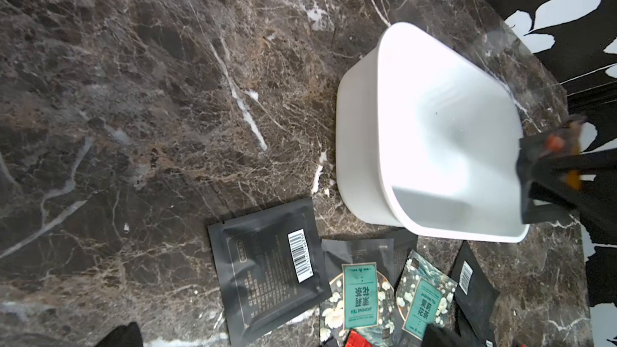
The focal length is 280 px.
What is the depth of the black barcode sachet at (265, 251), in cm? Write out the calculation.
True size ~ 8.0 cm
Edges: (256, 211), (283, 324)
Size in pixels = sqrt((283 - 256)**2 + (324 - 211)**2) = 116 px
Depth = focal length * true size / size in pixels = 280 * 8.0 / 116 = 19.3 cm
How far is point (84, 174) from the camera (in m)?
0.159
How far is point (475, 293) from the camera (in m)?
0.342
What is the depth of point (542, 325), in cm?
43.3
